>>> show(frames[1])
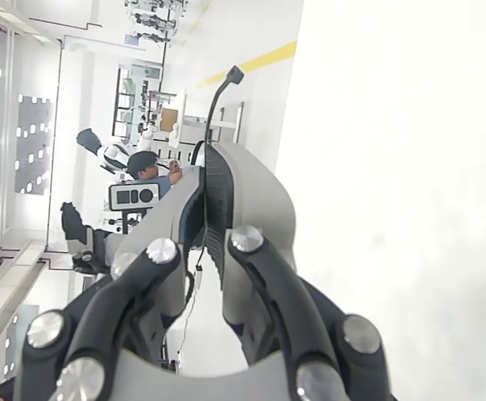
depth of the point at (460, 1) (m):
0.320
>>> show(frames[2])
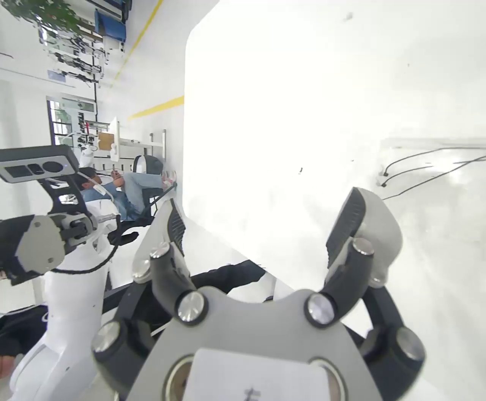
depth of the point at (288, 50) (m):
0.282
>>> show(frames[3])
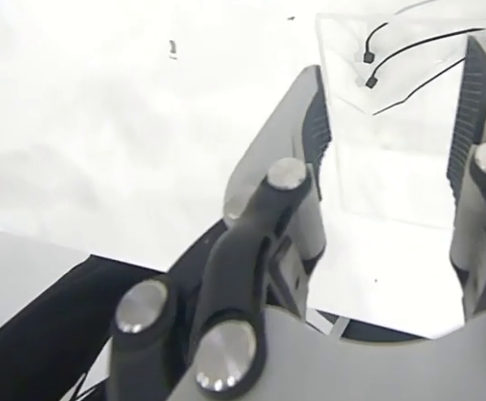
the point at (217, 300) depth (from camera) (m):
0.077
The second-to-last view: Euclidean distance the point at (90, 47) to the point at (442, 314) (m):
6.998
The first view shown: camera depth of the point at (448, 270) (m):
0.325
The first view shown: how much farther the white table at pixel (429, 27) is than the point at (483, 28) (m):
0.052
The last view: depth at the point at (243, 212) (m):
0.090
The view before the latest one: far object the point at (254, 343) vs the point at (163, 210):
point at (163, 210)
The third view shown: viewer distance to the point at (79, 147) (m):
0.340
